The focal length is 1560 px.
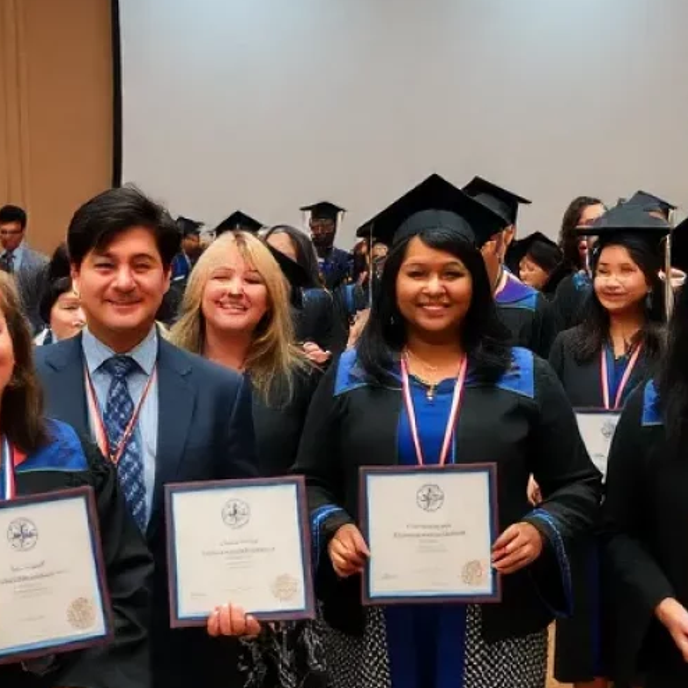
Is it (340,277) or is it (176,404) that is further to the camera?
(340,277)

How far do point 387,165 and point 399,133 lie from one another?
312mm

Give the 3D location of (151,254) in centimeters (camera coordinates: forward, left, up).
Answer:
(340, 41, 19)

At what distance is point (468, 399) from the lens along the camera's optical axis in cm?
355

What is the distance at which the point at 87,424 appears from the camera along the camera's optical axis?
3366 millimetres

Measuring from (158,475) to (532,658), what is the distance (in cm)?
97

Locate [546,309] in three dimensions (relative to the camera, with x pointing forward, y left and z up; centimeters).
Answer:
(669, -87, 15)

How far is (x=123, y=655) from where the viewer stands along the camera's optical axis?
3.01m

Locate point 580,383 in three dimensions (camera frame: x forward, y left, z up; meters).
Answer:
(5.12, -0.78, -0.13)

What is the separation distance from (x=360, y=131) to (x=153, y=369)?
11.4 metres

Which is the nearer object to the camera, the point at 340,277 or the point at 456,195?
the point at 456,195

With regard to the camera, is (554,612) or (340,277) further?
(340,277)

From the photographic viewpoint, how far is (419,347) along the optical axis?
143 inches

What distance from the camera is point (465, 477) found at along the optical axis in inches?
132

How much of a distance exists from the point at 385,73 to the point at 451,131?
82 centimetres

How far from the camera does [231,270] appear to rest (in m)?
4.40

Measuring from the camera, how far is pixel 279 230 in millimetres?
6569

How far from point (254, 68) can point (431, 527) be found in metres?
11.7

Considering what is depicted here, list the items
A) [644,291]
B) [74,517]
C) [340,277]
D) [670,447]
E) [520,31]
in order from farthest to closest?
[520,31] → [340,277] → [644,291] → [670,447] → [74,517]

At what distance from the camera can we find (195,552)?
10.5ft

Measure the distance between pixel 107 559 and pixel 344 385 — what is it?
0.81 m

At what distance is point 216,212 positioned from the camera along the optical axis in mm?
14840

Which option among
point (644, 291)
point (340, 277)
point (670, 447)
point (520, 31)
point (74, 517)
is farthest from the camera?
point (520, 31)
